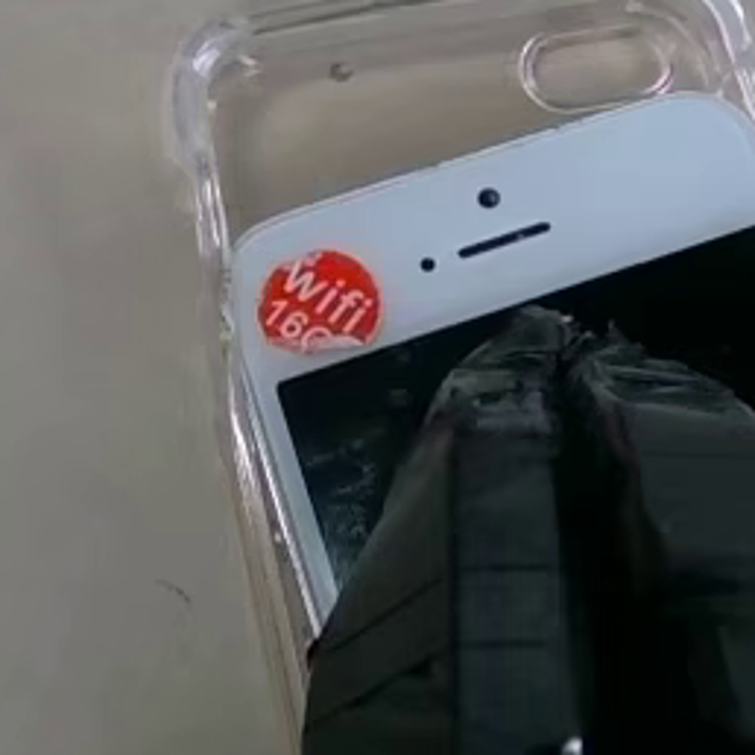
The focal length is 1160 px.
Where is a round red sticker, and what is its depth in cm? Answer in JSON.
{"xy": [320, 305], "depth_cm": 10.8}
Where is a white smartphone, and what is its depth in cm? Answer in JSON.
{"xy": [618, 197], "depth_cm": 11.2}
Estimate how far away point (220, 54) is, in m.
0.117
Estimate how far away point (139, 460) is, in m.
0.107
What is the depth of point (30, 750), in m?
0.100
